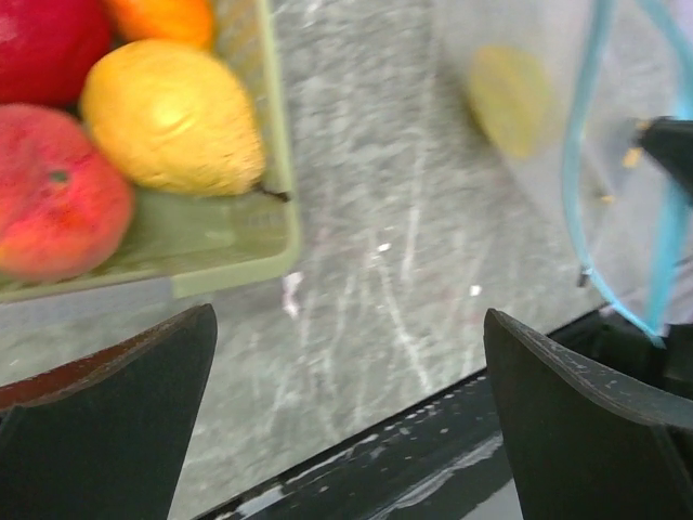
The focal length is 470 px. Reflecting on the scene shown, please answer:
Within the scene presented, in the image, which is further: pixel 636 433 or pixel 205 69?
pixel 205 69

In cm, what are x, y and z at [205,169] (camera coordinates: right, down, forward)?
(-6.5, -4.2, 22.1)

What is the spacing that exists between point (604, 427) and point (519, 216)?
39.8cm

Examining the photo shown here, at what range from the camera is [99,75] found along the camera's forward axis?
21.0cm

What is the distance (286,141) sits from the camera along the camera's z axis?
9.26 inches

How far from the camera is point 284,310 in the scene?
32.7 centimetres

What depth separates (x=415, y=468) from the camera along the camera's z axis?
0.385 metres

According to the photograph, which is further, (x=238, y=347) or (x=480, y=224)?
(x=480, y=224)

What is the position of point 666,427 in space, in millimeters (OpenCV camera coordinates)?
(42, 22, 59)

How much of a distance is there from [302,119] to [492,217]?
198 mm

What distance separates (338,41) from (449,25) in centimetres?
11.4

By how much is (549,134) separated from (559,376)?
1.401 feet

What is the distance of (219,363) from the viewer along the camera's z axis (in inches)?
12.05

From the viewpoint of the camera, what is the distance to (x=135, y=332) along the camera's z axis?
28.2 cm

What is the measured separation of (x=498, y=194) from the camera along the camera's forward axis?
0.427m

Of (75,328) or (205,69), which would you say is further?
(75,328)

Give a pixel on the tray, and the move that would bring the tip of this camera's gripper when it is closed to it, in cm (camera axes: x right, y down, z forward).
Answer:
(225, 265), offset (-5.7, -1.6, 7.3)

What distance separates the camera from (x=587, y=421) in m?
0.077
